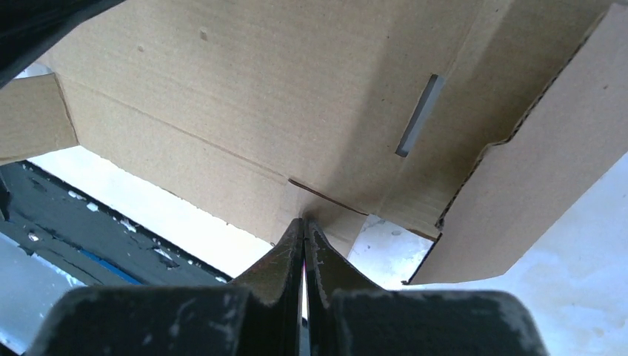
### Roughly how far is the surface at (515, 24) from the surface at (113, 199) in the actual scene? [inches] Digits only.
9.2

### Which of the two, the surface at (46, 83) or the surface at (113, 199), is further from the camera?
surface at (113, 199)

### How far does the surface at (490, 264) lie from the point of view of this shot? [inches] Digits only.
4.8

